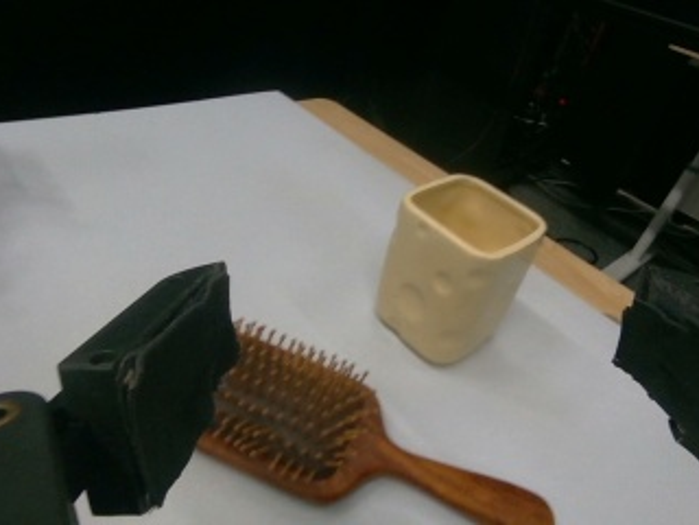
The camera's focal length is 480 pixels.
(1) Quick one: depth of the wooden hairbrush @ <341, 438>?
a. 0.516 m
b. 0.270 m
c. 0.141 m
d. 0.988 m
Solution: b
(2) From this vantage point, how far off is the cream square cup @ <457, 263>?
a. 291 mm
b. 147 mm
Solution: a
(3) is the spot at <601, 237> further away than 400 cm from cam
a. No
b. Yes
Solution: a
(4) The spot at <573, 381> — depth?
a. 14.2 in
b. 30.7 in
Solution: a
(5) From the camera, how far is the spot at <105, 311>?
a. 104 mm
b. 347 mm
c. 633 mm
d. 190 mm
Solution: b
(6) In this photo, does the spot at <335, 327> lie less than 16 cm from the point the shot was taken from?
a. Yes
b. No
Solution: b
